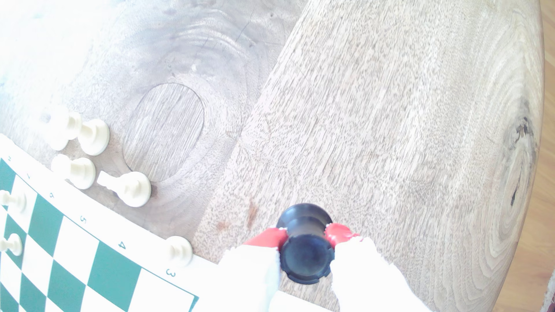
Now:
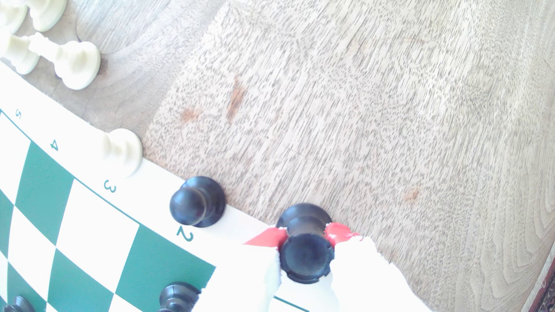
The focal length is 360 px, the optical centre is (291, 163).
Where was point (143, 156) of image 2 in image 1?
[193, 253]
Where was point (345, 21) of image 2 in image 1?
[320, 150]
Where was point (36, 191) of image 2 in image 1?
[109, 277]
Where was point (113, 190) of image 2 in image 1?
[173, 275]
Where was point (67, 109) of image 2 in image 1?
[129, 220]
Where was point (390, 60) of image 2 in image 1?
[354, 175]
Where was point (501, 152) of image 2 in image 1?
[443, 224]
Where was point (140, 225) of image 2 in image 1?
[195, 297]
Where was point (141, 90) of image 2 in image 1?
[186, 209]
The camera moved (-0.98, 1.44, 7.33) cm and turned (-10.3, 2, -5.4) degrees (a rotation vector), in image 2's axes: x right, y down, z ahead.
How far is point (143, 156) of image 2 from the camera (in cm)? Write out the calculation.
Match in image 1: (193, 253)
Lens distortion: too large to triangulate
Estimated depth ~ 13.0 cm
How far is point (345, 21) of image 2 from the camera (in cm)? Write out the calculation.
Match in image 1: (320, 150)
Lens distortion: too large to triangulate
Estimated depth ~ 13.5 cm
